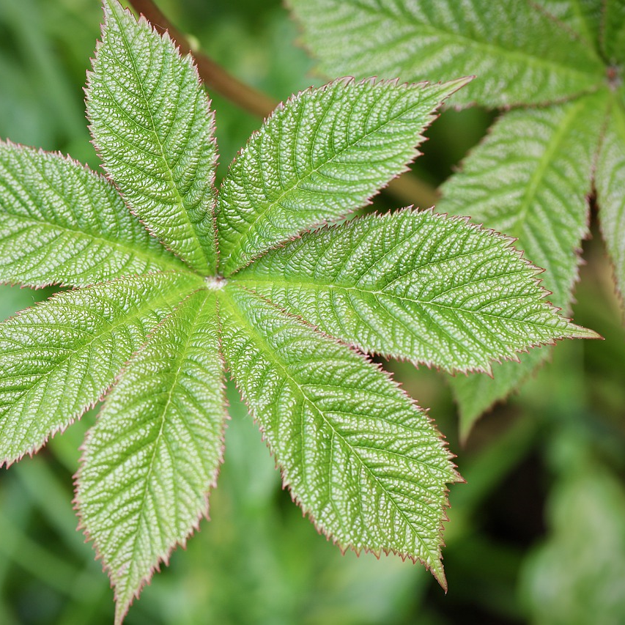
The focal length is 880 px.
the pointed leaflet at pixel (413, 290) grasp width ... 5.7 cm
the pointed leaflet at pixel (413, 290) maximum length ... 13.8 cm
